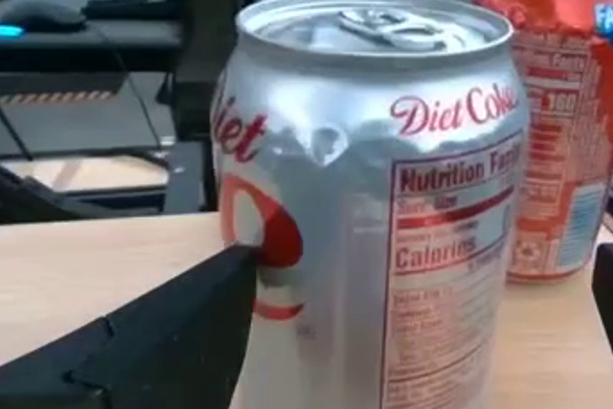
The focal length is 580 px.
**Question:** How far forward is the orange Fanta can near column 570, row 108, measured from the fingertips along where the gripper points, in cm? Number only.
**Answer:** 9.5

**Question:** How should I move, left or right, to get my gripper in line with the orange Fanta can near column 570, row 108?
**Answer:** right

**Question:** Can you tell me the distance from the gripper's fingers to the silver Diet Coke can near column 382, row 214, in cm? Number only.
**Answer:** 1.4

